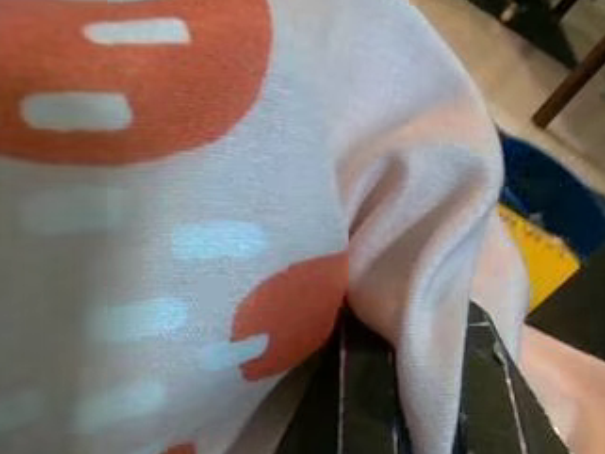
### the depth at the spot at pixel 306,140 (mm)? Return JSON.
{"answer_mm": 77}

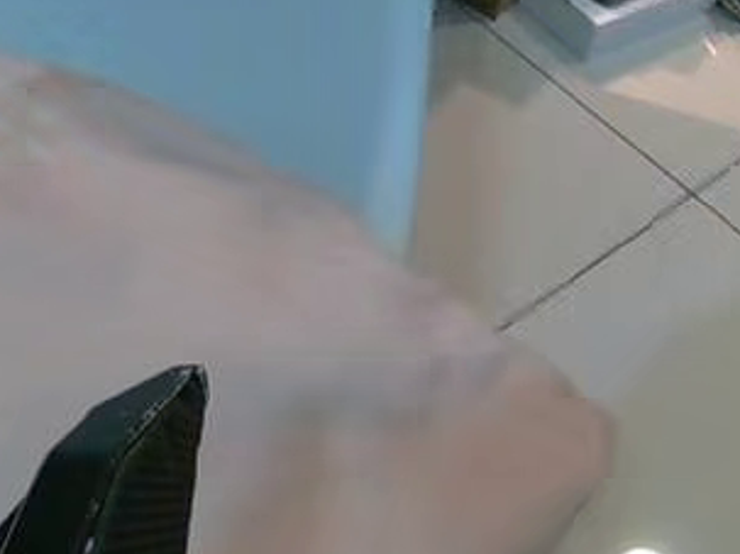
### the depth at the spot at pixel 738,323 (mm)? Return JSON.
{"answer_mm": 841}

